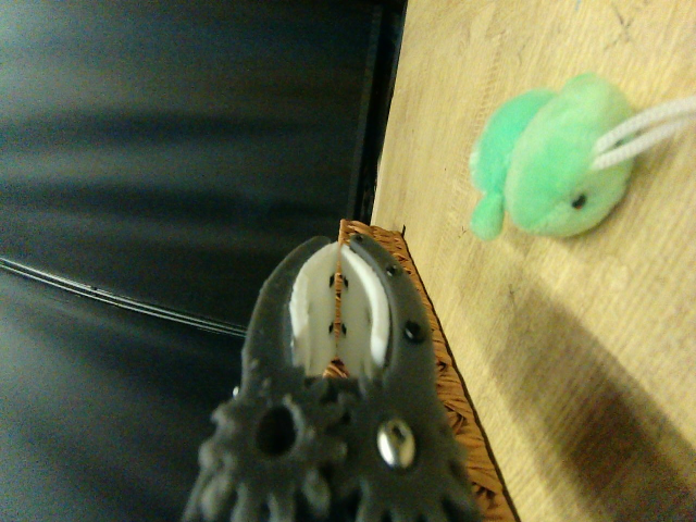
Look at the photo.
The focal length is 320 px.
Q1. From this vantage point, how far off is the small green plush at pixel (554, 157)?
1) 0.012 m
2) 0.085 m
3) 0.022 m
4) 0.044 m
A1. 2) 0.085 m

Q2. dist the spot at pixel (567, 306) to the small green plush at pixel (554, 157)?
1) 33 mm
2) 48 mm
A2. 2) 48 mm

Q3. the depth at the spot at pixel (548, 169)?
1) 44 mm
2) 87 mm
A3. 2) 87 mm

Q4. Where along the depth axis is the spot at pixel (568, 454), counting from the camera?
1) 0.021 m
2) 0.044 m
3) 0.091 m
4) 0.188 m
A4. 3) 0.091 m

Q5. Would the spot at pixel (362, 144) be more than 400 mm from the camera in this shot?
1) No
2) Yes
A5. 2) Yes

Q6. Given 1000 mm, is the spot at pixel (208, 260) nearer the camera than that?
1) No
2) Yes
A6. 2) Yes

